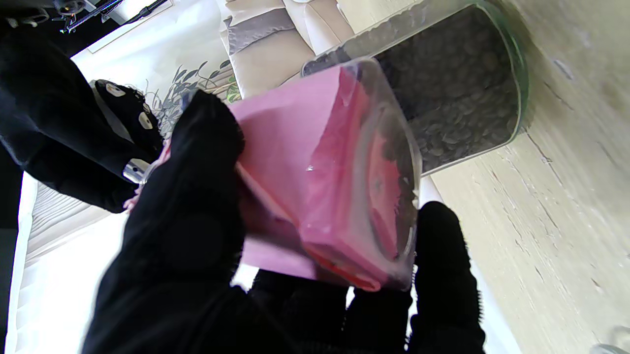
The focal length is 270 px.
How far does point (116, 169) lie from the point of view of this shot? No need to be exact. Spell it out.
Answer: one hundred fifty-seven millimetres
How far from the camera would you say point (428, 90) is? No need to be exact. Spell it out.
Answer: one hundred fifty-four millimetres
What's the range from the camera to point (335, 215)? No need to be exact. Spell it out.
Answer: seventy-five millimetres
How distant is point (116, 169) from point (428, 90)? No need to be exact. Spell it out.
Answer: one hundred eighty-eight millimetres
Guess how far point (556, 312) is from the lens. No need to be exact. Spell it out.
Answer: two hundred forty millimetres
